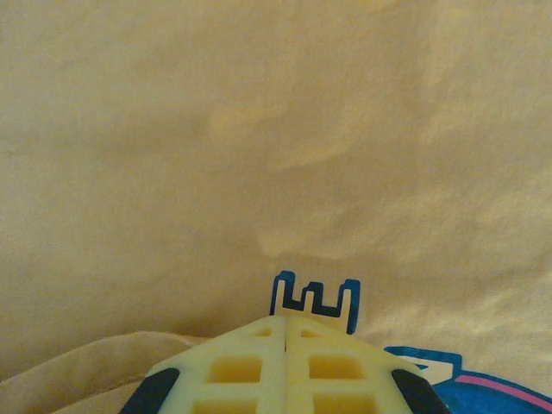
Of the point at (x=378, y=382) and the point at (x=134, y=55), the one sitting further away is the point at (x=134, y=55).
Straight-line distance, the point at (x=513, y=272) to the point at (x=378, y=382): 6.4 centimeters.
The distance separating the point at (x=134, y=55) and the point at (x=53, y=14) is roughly 2.8 centimeters.
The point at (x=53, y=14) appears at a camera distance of 10.1 centimeters.
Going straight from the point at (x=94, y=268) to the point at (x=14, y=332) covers 3.6 centimeters.
